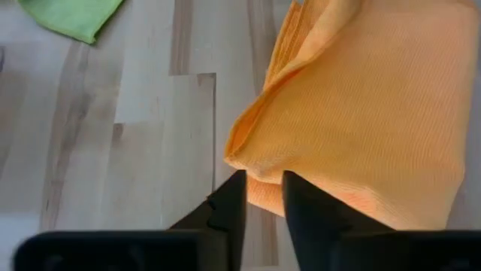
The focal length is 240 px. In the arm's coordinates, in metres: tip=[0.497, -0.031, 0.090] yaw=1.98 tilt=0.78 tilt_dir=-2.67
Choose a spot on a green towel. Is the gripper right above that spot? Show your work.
Green towel: at (76, 18)
Going straight down, the gripper lands at: (263, 203)
Gap right in the image ≈ -0.181 m
Gap up in the image ≈ 0.181 m
Image right, in the arm's axes = (cos(yaw), sin(yaw)) = (cos(1.98), sin(1.98)) = (-0.398, 0.917)
Image up, in the arm's axes = (-sin(yaw), cos(yaw)) = (-0.917, -0.398)
Move = gap right × image right + gap up × image up = -0.181 × (-0.398, 0.917) + 0.181 × (-0.917, -0.398) = (-0.094, -0.238) m
New position = tip + move = (0.497, -0.031) + (-0.094, -0.238) = (0.403, -0.269) m
Length of the move = √((-0.094)² + (-0.238)²) = 0.256 m
Lined up (within 0.02 m)? 0.256 ≥ 0.02, so no
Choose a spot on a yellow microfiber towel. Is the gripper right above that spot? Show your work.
Yellow microfiber towel: at (355, 120)
Going straight down, the gripper lands at: (263, 203)
Gap right in the image ≈ 0.066 m
Gap up in the image ≈ 0.054 m
Image right, in the arm's axes = (cos(yaw), sin(yaw)) = (cos(1.98), sin(1.98)) = (-0.398, 0.917)
Image up, in the arm's axes = (-sin(yaw), cos(yaw)) = (-0.917, -0.398)
Move = gap right × image right + gap up × image up = 0.066 × (-0.398, 0.917) + 0.054 × (-0.917, -0.398) = (-0.076, 0.039) m
New position = tip + move = (0.497, -0.031) + (-0.076, 0.039) = (0.421, 0.008) m
Length of the move = √((-0.076)² + 0.039²) = 0.085 m
Lined up (within 0.02 m)? 0.085 ≥ 0.02, so no
